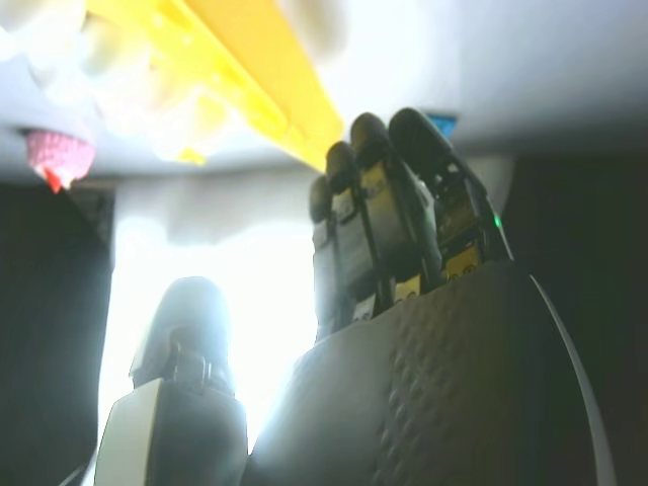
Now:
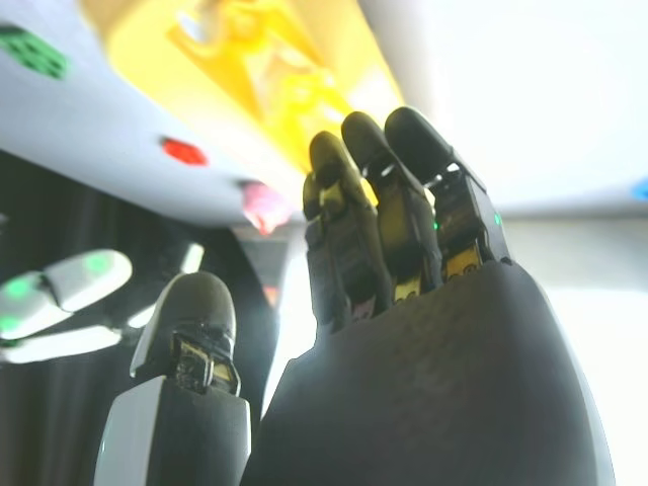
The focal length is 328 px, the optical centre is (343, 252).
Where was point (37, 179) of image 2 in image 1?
out of view
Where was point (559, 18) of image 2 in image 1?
out of view
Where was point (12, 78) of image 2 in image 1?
out of view
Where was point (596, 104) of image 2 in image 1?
[316, 43]
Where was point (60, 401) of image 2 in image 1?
out of view
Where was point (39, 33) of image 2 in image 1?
out of view
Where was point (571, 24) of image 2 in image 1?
out of view
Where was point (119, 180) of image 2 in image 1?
out of view
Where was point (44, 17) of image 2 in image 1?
out of view
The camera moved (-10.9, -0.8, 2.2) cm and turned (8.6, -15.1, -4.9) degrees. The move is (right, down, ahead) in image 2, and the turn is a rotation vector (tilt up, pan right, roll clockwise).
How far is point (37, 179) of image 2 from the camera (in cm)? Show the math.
Match in image 1: out of view, so can't triangulate
Depth ≈ 56.8 cm
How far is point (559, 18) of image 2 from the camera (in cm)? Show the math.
Match in image 1: out of view, so can't triangulate
Depth ≈ 15.5 cm
